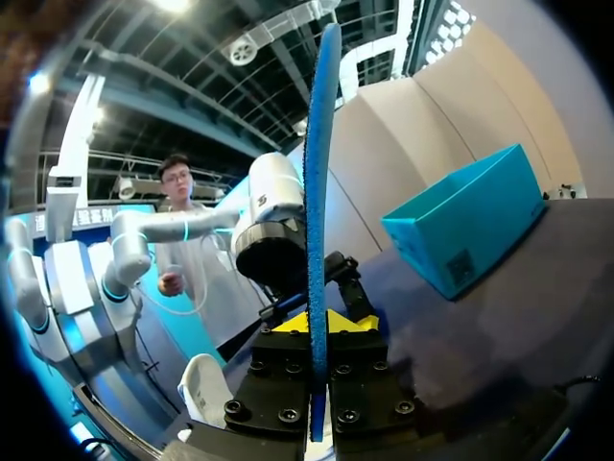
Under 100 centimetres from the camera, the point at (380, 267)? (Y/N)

Y.

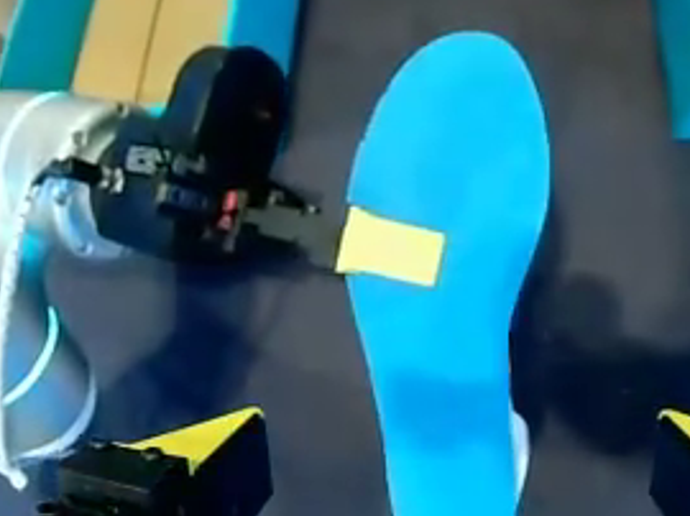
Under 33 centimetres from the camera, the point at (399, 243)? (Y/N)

Y.

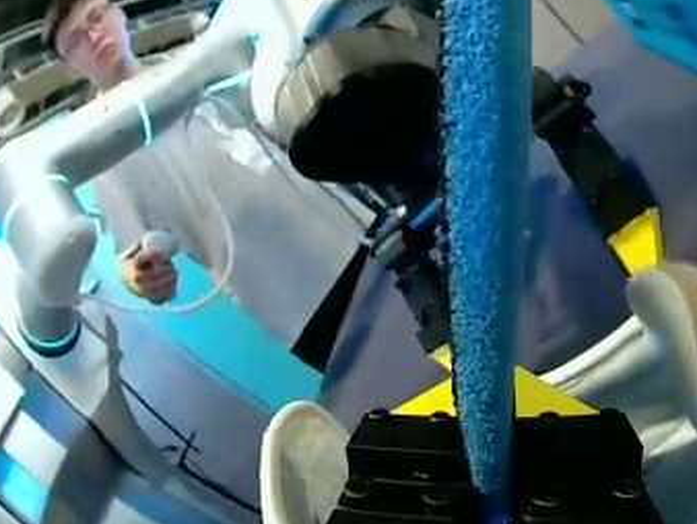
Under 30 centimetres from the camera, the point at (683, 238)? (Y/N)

Y.

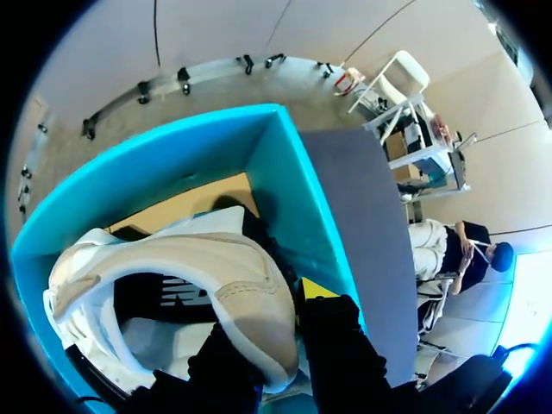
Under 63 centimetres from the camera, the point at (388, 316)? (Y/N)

Y.

